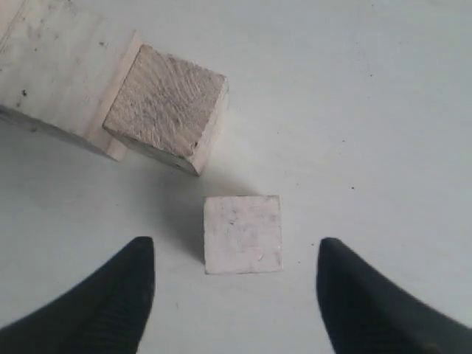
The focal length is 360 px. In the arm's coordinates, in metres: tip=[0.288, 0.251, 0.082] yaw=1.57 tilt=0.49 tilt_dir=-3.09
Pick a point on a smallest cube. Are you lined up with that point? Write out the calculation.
Smallest cube: pixel (243, 231)
Going straight down, the gripper lands at: (234, 243)
Gap right in the image ≈ 0.005 m
Gap up in the image ≈ 0.005 m
Image right, in the arm's axes = (cos(yaw), sin(yaw)) = (cos(1.57), sin(1.57)) = (0.001, 1.000)
Image up, in the arm's axes = (-sin(yaw), cos(yaw)) = (-1.000, 0.001)
Move = gap right × image right + gap up × image up = 0.005 × (0.001, 1.000) + 0.005 × (-1.000, 0.001) = (-0.005, 0.005) m
Target = tip + move = (0.288, 0.251) + (-0.005, 0.005) = (0.283, 0.256) m
Distance to move = √((-0.005)² + 0.005²) = 0.007 m
Lined up (within 0.02 m)? 0.007 < 0.02, so yes
